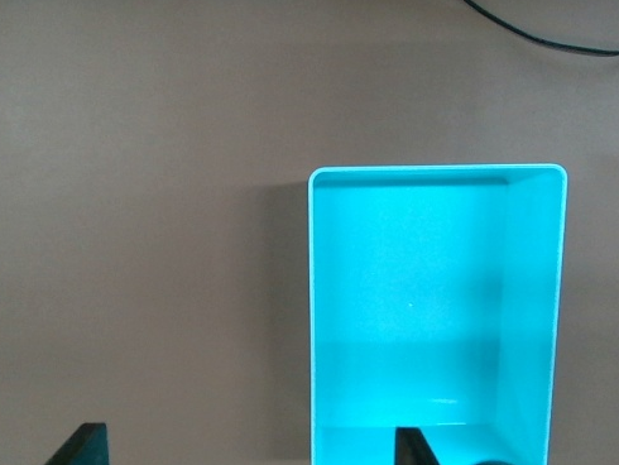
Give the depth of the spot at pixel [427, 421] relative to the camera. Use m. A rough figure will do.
around 0.59 m
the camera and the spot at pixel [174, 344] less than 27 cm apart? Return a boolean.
false
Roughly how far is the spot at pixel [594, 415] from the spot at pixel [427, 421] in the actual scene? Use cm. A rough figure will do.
around 21 cm
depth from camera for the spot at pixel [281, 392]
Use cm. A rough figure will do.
around 58 cm
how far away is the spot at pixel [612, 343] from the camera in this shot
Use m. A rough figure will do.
around 0.59 m
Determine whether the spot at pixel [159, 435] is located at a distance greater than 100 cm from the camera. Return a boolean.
false
